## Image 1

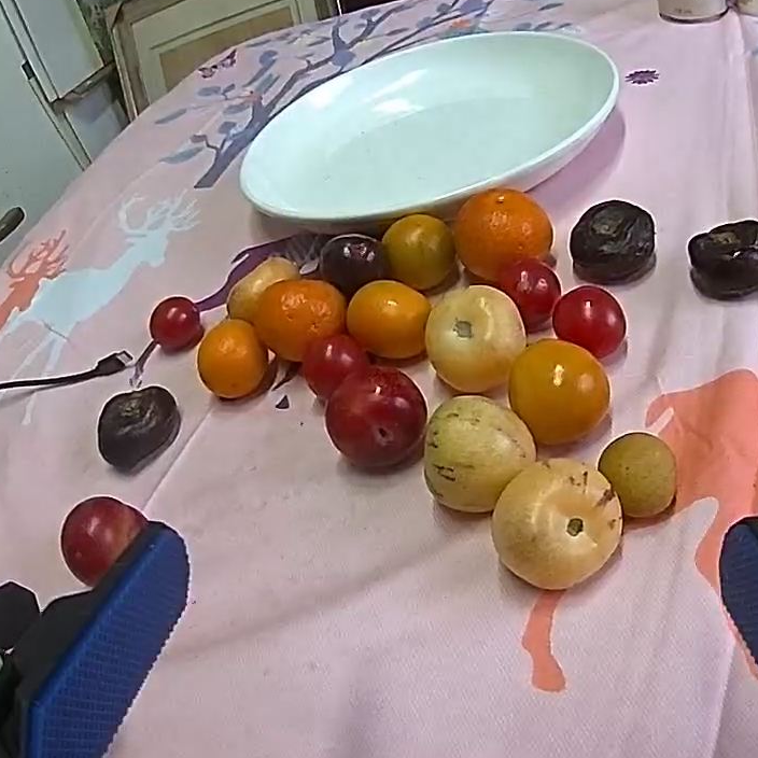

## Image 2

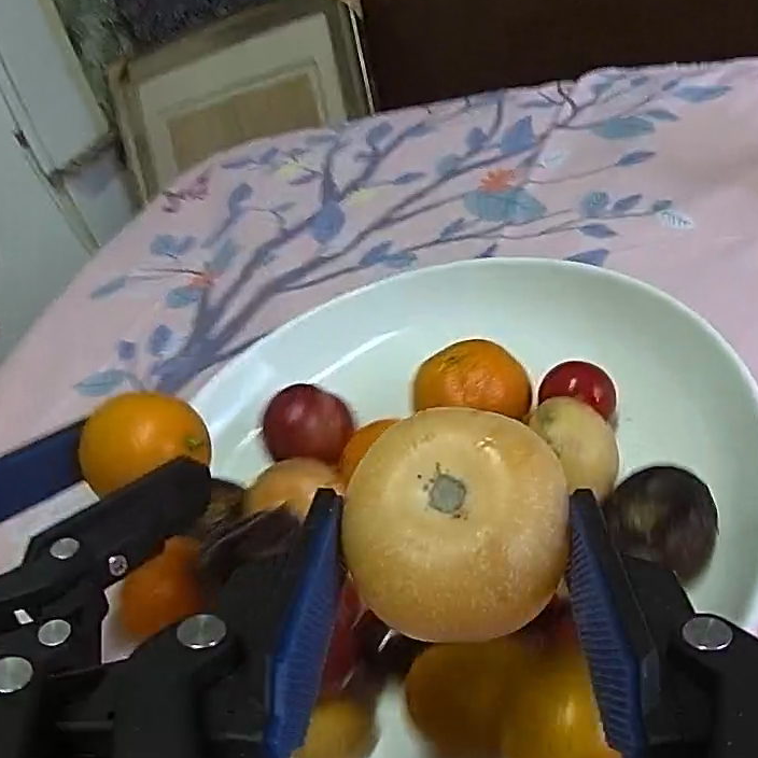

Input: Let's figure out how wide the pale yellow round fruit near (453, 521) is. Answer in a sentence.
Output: The real-world width of the pale yellow round fruit near (453, 521) is close to 3.8 centimetres.
